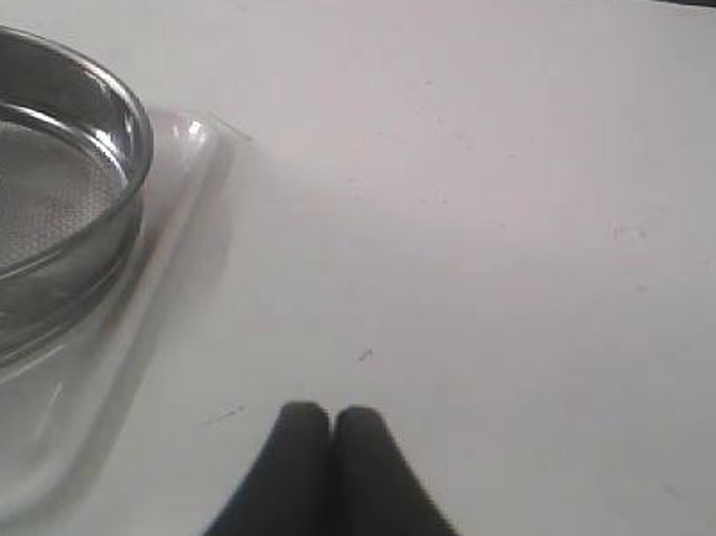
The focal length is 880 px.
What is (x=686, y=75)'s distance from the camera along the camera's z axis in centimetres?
58.8

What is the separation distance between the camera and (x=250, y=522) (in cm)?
8.6

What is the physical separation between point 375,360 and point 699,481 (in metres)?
0.124

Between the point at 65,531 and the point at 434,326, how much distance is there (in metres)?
0.165

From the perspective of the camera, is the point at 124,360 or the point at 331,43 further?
the point at 331,43

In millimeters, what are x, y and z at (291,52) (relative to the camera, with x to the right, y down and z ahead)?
(-42, -138, 558)

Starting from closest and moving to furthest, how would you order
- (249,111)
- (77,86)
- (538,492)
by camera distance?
(538,492), (77,86), (249,111)

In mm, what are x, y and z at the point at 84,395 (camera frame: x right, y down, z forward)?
(-98, 46, 316)

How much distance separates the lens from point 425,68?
0.559 metres

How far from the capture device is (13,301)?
0.992 feet

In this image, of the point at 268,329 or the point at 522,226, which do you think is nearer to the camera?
the point at 268,329

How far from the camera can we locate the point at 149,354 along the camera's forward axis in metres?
0.341

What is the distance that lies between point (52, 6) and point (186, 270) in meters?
0.290

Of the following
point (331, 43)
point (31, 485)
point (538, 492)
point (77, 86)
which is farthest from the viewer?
point (331, 43)

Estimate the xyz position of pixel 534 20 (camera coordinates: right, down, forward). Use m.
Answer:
(0.127, -0.179, 0.636)

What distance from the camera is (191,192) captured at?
416mm

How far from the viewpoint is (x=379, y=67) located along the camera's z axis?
1.821 feet

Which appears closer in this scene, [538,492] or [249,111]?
[538,492]

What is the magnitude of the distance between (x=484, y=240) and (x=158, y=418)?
0.182m

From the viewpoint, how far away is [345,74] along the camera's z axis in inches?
21.32

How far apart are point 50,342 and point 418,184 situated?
0.204 meters

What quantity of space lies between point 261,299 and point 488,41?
1.021 ft

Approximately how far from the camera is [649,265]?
42.0cm
